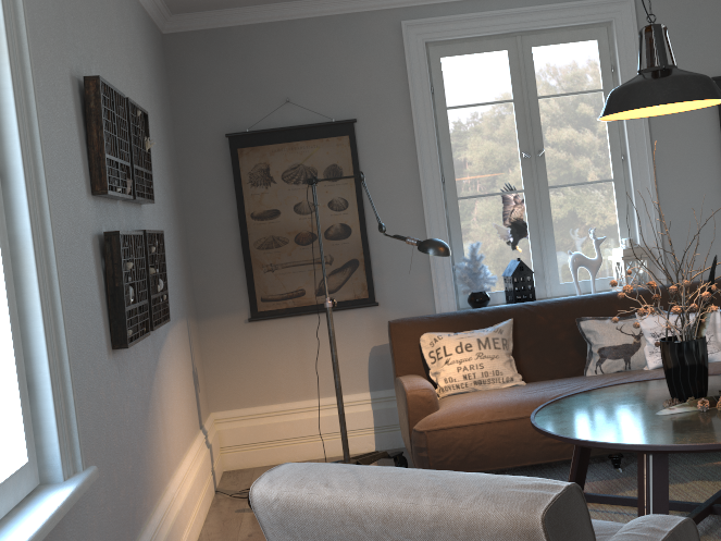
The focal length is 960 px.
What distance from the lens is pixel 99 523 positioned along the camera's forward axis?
292cm

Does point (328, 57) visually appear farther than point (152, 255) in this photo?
Yes

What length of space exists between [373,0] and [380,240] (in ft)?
4.73

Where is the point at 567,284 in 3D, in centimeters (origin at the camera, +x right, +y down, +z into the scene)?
(128, 9, 597)

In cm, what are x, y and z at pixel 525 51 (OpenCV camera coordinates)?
(102, -134, 591)

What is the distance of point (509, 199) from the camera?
5.94 metres

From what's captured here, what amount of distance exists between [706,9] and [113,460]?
4.59m

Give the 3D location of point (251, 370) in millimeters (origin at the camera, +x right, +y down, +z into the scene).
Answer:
(-659, 606, 5854)

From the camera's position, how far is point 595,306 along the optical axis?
533cm

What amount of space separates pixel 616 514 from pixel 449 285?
2082 millimetres

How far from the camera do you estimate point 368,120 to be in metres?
5.84

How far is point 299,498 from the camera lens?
219cm

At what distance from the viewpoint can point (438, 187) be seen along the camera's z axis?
5857 millimetres

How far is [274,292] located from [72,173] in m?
2.78

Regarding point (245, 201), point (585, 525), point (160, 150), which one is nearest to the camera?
point (585, 525)

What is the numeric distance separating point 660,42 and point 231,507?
121 inches

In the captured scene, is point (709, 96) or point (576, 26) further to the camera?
point (576, 26)

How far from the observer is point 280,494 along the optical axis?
87.7 inches

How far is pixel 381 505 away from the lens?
6.71ft

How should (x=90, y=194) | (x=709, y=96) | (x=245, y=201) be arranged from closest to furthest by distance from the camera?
(x=90, y=194)
(x=709, y=96)
(x=245, y=201)

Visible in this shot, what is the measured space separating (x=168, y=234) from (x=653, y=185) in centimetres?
295

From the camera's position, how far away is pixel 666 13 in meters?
5.91
